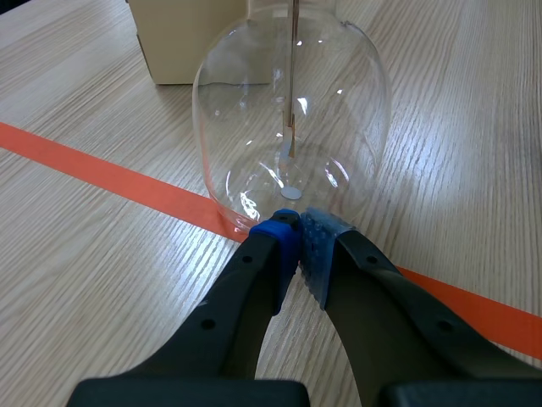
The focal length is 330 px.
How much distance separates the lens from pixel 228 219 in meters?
0.19

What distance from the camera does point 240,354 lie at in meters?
0.07

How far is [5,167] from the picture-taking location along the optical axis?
8.59 inches

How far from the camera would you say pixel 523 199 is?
188 millimetres

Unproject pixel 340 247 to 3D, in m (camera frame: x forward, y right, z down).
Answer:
(0.096, 0.019, 0.010)

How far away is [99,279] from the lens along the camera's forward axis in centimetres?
16.8

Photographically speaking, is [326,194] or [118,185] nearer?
[326,194]

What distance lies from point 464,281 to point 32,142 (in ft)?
0.93

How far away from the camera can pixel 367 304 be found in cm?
8.4

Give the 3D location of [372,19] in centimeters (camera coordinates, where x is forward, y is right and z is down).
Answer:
(31.9, 9.5, -18.4)

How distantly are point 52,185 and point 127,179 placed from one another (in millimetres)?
47

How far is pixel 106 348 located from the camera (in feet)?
0.48

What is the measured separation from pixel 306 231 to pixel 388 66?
0.22 m

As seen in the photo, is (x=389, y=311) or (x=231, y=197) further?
(x=231, y=197)

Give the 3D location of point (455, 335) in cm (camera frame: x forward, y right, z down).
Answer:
(6.2, 3.4, 2.3)

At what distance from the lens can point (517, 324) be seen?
0.15 meters

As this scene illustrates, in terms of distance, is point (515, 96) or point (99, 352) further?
point (515, 96)

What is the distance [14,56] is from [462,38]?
406mm

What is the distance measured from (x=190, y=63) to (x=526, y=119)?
9.81 inches

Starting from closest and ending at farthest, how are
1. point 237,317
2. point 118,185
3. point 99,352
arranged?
point 237,317 → point 99,352 → point 118,185

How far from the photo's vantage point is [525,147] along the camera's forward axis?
21.2 centimetres

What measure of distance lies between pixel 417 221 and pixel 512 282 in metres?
0.05

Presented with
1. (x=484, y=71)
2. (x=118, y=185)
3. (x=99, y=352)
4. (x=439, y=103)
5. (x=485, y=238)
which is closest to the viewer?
(x=99, y=352)
